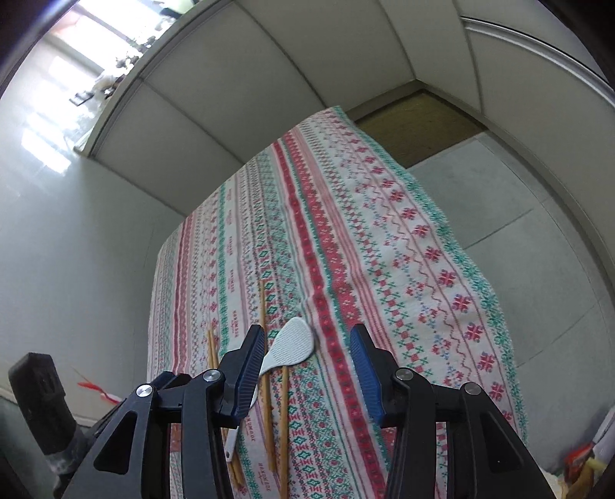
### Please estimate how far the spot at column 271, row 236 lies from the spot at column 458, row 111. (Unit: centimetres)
About 85.6 cm.

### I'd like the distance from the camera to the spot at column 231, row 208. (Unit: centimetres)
44.0 cm, roughly.

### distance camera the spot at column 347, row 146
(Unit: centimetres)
I'd say 32.7 cm.

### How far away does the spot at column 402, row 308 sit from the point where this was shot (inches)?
Maybe 8.0 in.

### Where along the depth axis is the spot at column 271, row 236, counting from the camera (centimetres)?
Depth: 33.9 cm.

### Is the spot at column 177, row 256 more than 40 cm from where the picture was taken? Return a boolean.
True

